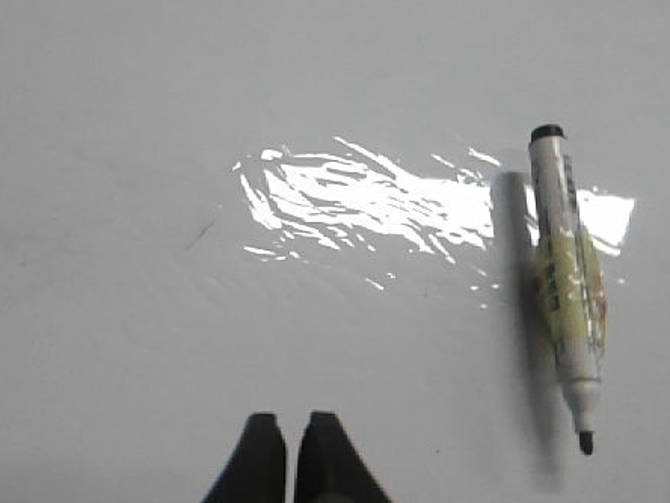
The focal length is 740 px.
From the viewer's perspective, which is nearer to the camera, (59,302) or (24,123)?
(59,302)

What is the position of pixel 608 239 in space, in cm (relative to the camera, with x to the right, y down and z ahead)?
(11.9, -0.5, 33.2)

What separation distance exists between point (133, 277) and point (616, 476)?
202 millimetres

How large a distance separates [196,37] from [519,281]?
0.17 metres

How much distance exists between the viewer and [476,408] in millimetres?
295

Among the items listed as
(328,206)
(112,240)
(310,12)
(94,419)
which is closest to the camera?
(94,419)

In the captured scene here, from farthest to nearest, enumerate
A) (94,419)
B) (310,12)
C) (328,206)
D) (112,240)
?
1. (310,12)
2. (328,206)
3. (112,240)
4. (94,419)

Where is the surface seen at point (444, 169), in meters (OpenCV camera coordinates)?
(0.048, -0.036, 0.329)

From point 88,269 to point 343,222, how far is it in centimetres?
10.4

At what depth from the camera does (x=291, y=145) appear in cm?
31.8

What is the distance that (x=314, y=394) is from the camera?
28.5 centimetres

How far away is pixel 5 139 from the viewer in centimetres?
29.5

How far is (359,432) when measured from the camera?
28.3 cm

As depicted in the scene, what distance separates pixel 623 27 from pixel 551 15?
0.122 feet

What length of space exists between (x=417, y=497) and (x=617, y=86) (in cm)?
21.5

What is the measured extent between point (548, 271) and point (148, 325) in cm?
15.7

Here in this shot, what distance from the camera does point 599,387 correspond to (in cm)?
28.1

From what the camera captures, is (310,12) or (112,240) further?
(310,12)

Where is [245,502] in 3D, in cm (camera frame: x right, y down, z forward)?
(-1.0, 2.9, 8.5)

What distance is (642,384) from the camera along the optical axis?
31.1 centimetres

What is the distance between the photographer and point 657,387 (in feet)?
1.02

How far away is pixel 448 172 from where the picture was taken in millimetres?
329

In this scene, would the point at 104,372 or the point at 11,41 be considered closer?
the point at 104,372
